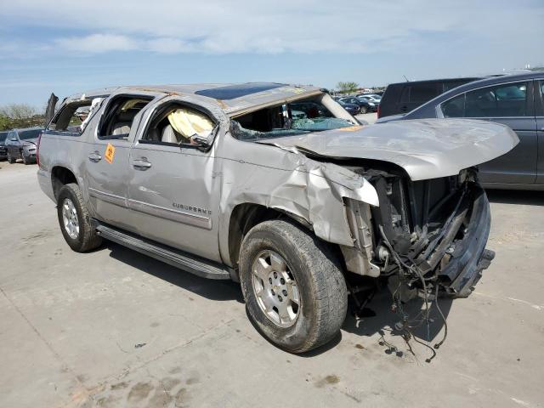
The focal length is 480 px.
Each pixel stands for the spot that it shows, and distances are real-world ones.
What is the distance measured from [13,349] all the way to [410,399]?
113 inches

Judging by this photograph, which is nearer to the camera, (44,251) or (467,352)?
(467,352)

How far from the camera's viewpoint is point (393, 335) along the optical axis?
3416 mm

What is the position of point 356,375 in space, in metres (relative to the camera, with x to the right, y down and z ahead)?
(0.53, 1.07, 2.98)

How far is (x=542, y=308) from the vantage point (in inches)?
143

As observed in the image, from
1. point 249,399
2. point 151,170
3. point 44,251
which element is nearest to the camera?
point 249,399

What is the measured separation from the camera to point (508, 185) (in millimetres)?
6117

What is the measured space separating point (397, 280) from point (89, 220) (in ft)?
12.2

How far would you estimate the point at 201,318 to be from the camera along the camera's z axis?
3883mm

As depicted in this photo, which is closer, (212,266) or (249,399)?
(249,399)

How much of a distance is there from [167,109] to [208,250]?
139 cm

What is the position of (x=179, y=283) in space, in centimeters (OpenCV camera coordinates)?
(-89, 77, 464)

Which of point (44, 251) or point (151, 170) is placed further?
point (44, 251)

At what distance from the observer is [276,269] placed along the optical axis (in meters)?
3.21

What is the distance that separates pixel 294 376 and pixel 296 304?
468 millimetres

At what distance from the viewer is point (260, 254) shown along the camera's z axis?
3.28 metres

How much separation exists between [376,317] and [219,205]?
1.48m

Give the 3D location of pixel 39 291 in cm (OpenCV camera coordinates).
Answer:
(-229, 86, 471)

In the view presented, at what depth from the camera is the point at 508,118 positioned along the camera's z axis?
604 cm

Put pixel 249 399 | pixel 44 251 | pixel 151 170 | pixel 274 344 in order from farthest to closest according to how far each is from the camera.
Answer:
pixel 44 251
pixel 151 170
pixel 274 344
pixel 249 399

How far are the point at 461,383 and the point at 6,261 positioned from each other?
5254 mm

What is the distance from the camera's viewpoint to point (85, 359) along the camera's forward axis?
11.1 ft

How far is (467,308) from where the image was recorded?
3.71 m
